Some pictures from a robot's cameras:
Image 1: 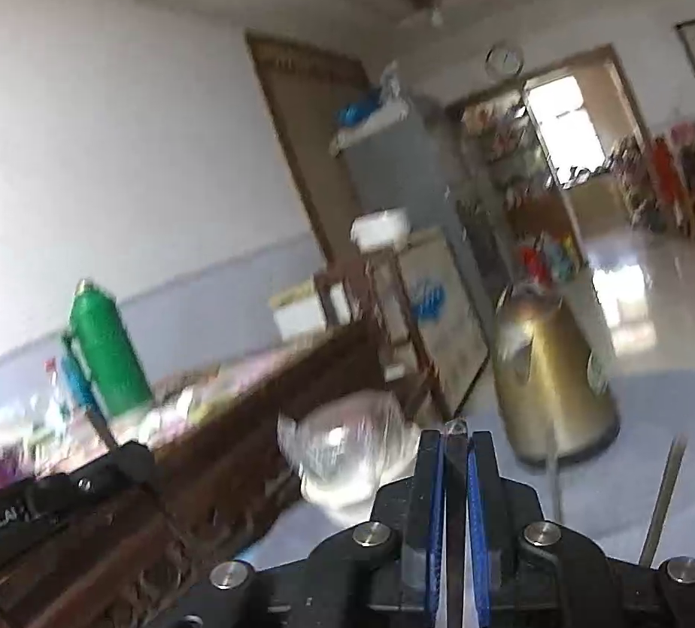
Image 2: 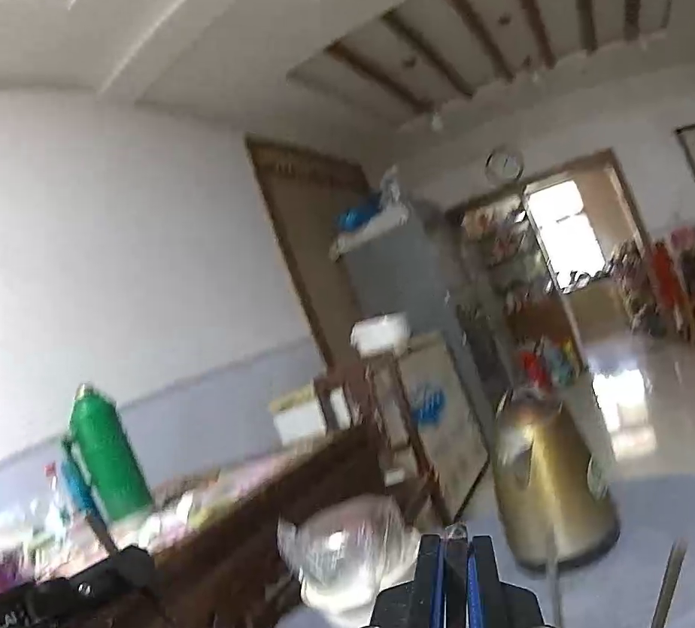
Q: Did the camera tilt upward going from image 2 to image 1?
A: No
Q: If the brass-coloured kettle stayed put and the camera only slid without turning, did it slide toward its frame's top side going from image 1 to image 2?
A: Yes
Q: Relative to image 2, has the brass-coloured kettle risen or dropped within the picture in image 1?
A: Risen
